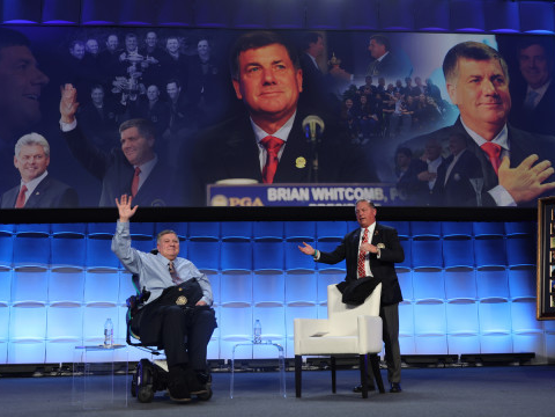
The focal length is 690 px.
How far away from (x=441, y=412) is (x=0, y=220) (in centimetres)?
479

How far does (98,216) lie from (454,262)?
400 centimetres

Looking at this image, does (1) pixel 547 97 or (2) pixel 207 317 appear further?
(1) pixel 547 97

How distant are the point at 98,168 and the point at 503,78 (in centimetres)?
407

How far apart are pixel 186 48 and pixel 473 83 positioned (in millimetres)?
2874

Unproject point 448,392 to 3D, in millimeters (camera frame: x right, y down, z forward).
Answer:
(1122, 1206, 4465)

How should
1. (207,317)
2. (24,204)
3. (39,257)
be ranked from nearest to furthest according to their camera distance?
1. (207,317)
2. (24,204)
3. (39,257)

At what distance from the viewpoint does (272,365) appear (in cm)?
700

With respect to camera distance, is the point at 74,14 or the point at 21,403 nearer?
the point at 21,403

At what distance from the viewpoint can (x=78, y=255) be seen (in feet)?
24.9

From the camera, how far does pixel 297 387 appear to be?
439 centimetres

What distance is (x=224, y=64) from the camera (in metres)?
6.75

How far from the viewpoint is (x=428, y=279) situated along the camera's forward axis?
7.83 m

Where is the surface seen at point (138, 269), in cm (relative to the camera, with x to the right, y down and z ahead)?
(-89, 39, 441)

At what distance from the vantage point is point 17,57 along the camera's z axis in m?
6.70

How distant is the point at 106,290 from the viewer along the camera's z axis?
7.58m

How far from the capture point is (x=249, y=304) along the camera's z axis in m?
7.72

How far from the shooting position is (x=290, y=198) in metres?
6.39

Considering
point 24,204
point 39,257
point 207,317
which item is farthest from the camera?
point 39,257

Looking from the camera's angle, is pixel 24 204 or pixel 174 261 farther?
pixel 24 204

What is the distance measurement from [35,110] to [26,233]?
155 cm

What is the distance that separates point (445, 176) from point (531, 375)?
1960mm

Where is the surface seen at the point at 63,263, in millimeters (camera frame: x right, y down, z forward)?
(-2319, 595, 7539)
